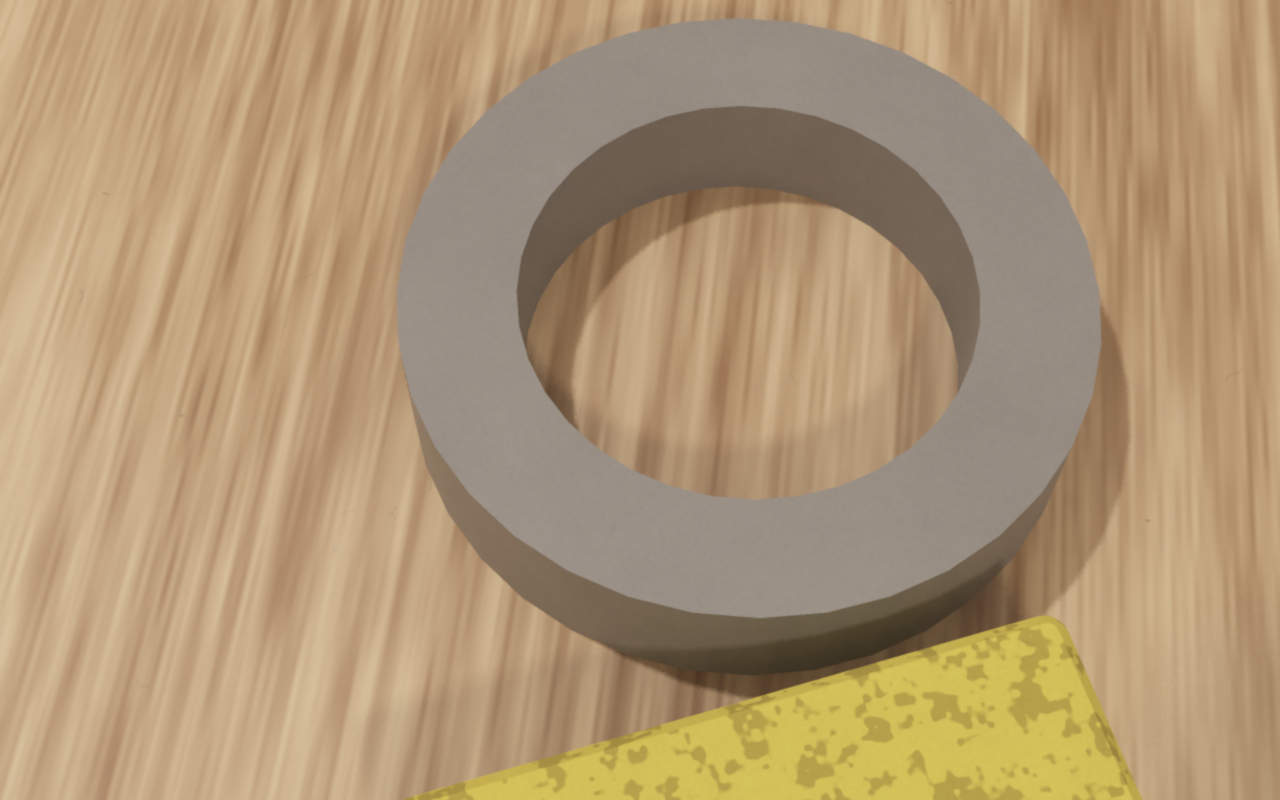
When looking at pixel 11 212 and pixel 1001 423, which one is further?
pixel 11 212

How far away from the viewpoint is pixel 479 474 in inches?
11.57

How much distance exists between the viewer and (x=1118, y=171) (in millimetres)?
352

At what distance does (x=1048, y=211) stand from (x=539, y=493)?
99mm

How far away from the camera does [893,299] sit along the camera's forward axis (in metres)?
0.338

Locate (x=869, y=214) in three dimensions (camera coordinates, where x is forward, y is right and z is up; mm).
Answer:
(343, 42, 34)

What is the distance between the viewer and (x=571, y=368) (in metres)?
0.331

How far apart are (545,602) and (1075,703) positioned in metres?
0.085

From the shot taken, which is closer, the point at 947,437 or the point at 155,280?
the point at 947,437

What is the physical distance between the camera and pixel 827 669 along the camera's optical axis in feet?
0.997

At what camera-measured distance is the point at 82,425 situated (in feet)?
1.066

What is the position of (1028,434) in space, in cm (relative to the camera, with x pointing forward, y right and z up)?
(29.8, 6.1, -0.5)

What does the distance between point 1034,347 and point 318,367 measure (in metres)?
0.123

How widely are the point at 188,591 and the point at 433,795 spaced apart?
69 millimetres

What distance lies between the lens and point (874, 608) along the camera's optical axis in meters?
0.287

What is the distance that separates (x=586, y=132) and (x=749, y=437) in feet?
0.195

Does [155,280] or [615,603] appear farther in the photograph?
[155,280]

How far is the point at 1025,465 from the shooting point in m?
0.295

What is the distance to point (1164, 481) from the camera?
1.052ft

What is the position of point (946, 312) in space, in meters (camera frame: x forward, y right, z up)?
(0.335, 0.054, 0.015)
